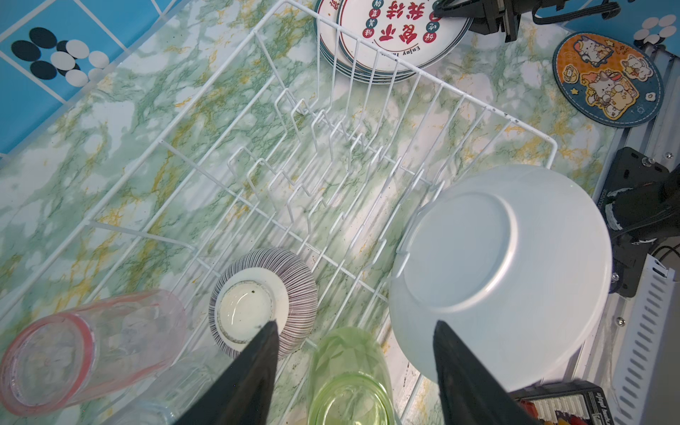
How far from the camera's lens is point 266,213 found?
0.323 meters

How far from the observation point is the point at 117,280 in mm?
294

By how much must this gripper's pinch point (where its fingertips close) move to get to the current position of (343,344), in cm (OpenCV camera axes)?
(-1.0, 7.5, 12.3)

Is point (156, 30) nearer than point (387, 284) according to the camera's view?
No

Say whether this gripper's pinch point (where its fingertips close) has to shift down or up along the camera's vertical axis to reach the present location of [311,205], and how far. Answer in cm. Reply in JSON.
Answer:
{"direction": "up", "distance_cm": 4.0}

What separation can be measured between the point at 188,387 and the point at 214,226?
168mm

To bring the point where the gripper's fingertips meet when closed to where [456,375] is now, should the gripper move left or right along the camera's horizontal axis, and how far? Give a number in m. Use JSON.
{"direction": "right", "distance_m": 0.032}

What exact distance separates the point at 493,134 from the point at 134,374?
0.493 meters

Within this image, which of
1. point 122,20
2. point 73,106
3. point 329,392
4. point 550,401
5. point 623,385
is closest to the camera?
point 329,392

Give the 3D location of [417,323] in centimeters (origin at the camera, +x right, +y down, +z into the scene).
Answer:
(5.3, 10.1, 20.3)

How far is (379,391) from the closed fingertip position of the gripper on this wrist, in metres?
0.120

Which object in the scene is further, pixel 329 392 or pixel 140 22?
pixel 140 22

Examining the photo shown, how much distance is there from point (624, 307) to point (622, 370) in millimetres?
70

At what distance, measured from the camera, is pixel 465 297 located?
0.579 feet

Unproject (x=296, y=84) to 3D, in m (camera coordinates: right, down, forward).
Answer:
(-0.092, -0.166, 0.377)

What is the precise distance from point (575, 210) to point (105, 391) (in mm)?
374

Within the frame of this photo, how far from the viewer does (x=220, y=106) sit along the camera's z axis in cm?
36.2

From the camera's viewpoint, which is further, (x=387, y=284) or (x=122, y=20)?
(x=122, y=20)

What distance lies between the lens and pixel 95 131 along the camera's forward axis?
1.127ft

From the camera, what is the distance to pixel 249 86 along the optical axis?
0.373m

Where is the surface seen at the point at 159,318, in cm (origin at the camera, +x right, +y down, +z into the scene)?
(-19.6, 11.4, 23.8)

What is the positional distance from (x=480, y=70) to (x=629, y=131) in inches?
9.72

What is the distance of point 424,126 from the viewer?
0.365 metres

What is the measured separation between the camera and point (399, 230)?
32.3 centimetres

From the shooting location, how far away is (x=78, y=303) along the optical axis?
0.286 meters

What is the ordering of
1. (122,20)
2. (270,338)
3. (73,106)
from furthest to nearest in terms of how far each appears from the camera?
(122,20) > (73,106) > (270,338)

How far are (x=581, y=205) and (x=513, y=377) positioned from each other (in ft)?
0.365
